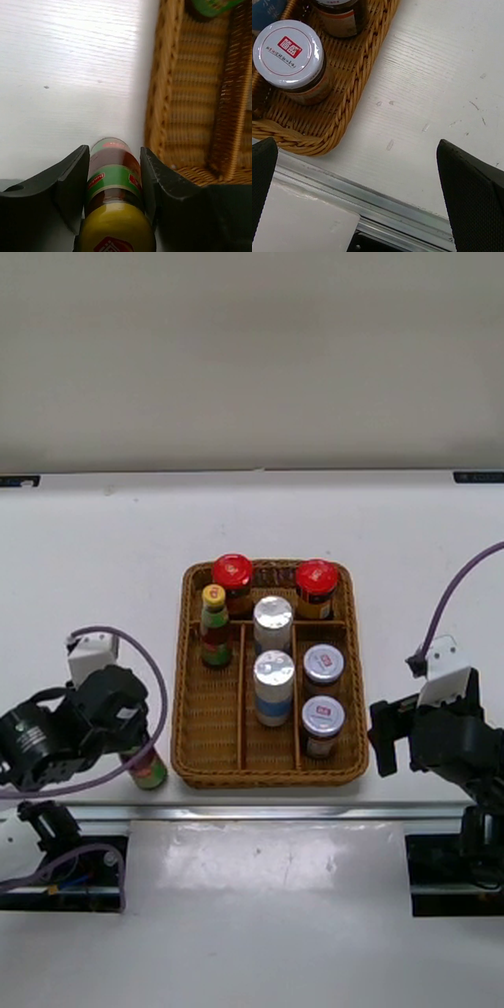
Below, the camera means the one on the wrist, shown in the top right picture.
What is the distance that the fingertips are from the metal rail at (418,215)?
about 213 mm
